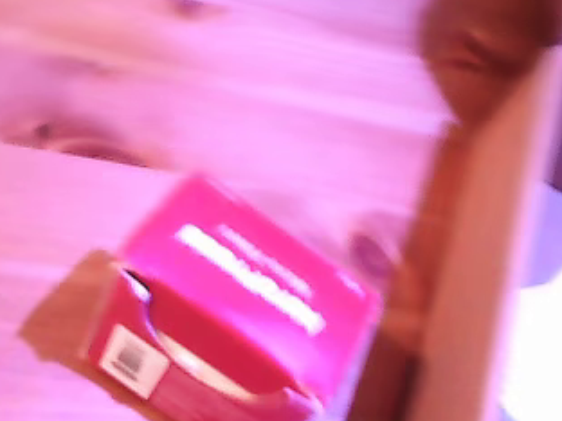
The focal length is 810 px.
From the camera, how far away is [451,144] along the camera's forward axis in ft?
1.203

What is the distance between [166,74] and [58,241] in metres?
0.090

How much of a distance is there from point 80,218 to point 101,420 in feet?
0.240

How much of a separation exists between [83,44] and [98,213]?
7.6 centimetres

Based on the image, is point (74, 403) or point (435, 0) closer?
point (74, 403)

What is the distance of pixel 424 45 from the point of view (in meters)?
0.398

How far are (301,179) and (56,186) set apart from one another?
9.6 centimetres

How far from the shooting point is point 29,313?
0.262 m

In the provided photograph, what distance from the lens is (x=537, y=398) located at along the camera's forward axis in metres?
0.306

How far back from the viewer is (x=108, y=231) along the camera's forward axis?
0.941ft

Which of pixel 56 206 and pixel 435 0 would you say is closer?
pixel 56 206

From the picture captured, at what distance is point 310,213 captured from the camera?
12.64 inches

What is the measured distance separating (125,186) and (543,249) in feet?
0.592

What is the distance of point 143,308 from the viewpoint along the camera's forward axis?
0.212 m

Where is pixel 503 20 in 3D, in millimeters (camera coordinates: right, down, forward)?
(115, -98, 429)

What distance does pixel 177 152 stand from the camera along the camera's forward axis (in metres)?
0.315

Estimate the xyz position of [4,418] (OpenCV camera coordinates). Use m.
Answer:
(-0.083, 0.062, 0.242)

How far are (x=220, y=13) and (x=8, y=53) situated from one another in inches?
3.71

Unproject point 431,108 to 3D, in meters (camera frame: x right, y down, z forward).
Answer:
(0.069, -0.046, 0.375)

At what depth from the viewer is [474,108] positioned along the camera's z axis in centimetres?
38.4

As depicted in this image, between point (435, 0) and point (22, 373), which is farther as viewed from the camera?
point (435, 0)
